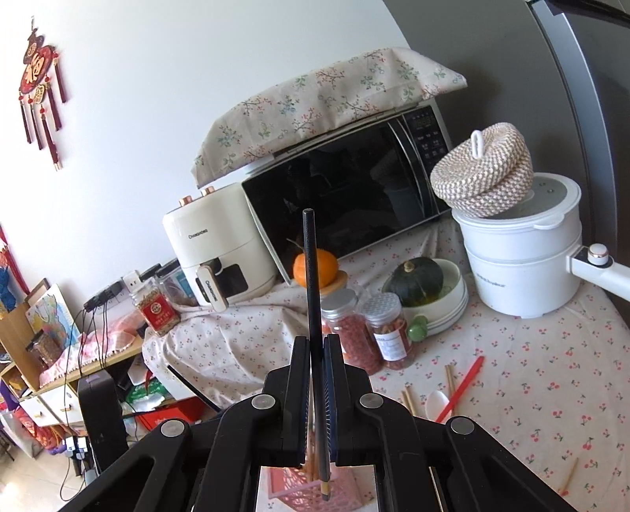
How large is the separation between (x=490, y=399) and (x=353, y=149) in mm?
517

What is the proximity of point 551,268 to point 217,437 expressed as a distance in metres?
0.455

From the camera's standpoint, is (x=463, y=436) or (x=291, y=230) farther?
(x=291, y=230)

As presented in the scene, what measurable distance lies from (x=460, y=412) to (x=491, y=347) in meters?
0.125

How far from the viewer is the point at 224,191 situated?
678 millimetres

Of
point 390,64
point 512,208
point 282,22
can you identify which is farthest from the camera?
point 282,22

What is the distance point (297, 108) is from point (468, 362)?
546mm

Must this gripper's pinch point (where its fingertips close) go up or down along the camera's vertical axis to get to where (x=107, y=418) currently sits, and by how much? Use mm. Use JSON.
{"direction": "down", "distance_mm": 57}

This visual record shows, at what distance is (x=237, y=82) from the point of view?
78.1cm

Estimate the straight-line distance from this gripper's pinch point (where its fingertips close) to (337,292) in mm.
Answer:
327

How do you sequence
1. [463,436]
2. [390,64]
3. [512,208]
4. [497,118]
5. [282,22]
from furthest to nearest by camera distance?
[282,22], [497,118], [390,64], [512,208], [463,436]

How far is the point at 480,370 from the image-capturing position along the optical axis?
0.365 meters

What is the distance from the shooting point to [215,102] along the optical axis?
0.800m

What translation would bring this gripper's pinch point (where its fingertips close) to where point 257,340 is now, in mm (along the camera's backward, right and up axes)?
(-569, -147, -150)

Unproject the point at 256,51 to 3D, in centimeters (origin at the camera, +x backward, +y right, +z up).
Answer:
(-74.8, -19.6, 69.1)

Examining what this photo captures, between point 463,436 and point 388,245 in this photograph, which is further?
point 388,245

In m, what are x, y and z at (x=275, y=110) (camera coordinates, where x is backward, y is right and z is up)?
(-0.515, -0.080, 0.305)

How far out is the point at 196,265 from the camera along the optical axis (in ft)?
2.281

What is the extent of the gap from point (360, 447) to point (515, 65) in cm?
68.6

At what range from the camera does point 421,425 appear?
7.0 cm

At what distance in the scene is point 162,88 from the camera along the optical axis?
76.0 centimetres

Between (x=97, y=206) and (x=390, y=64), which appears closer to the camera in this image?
(x=390, y=64)

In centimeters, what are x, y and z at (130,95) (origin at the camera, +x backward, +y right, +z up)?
(-74.8, -66.3, 60.4)

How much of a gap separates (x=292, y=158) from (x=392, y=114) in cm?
23.5

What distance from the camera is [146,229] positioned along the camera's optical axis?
0.921 m

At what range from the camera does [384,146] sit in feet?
1.876

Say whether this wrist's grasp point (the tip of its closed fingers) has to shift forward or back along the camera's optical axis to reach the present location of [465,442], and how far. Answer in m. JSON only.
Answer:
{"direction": "back", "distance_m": 0.071}
